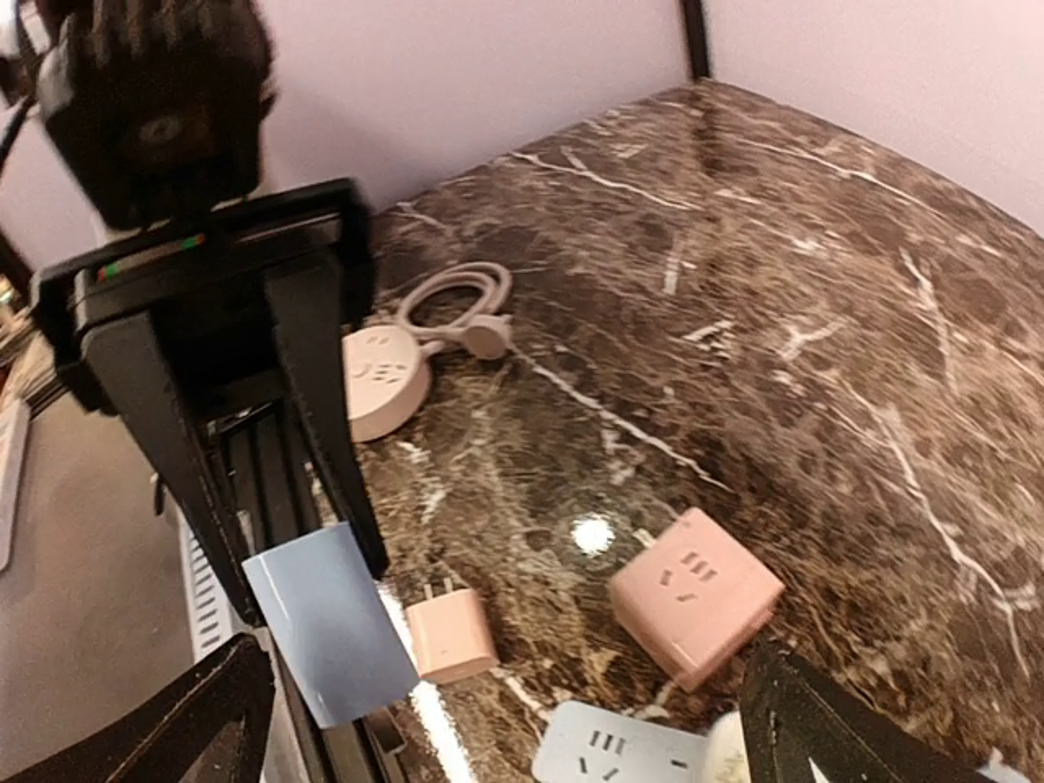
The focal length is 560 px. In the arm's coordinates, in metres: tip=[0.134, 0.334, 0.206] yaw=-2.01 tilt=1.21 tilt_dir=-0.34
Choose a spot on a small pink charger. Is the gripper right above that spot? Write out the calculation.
Small pink charger: pixel (449, 633)
Where the gripper would land: (600, 757)
Error right in the picture ≈ -0.075 m
Error up in the picture ≈ 0.071 m
Picture right, in the arm's axes = (cos(yaw), sin(yaw)) = (cos(-2.01), sin(-2.01)) = (-0.425, -0.905)
Picture up, in the arm's axes = (-sin(yaw), cos(yaw)) = (0.905, -0.425)
Move = error right × picture right + error up × picture up = -0.075 × (-0.425, -0.905) + 0.071 × (0.905, -0.425) = (0.096, 0.038) m
Target = tip + move = (0.134, 0.334) + (0.096, 0.038) = (0.230, 0.372) m
Length of the move = √(0.096² + 0.038²) = 0.103 m
Lined up (within 0.02 m)? 0.103 ≥ 0.02, so no
